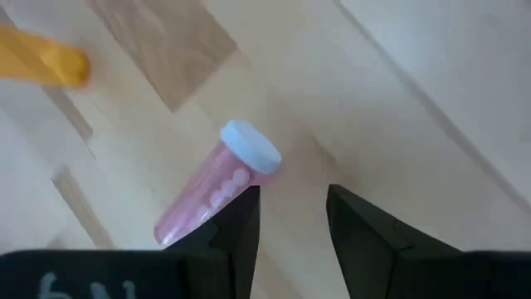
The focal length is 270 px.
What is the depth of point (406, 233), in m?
0.066
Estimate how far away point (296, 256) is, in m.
0.120
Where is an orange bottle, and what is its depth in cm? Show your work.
Location: (39, 61)
Edges: (40, 83), (46, 38)
Size in pixels = sqrt((46 - 40)^2 + (83 - 38)^2) = 45 px
Actual size: about 2.2 cm
Depth = focal length * actual size / size in pixels = 270 * 2.2 / 45 = 13.2 cm
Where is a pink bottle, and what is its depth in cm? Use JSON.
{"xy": [242, 162], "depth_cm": 11.5}
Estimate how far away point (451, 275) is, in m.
0.043
